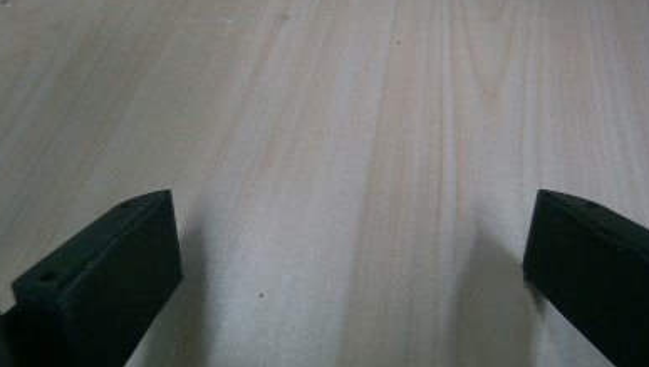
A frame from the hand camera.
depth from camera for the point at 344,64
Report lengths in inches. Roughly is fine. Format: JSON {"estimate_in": 5}
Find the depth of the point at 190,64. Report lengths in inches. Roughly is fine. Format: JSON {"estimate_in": 5}
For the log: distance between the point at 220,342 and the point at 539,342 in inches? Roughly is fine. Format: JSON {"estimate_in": 3}
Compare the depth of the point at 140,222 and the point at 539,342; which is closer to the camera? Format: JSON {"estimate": "point at 140,222"}
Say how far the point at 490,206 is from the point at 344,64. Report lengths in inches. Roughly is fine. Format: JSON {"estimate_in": 3}
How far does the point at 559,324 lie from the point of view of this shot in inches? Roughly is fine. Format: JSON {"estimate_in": 4}
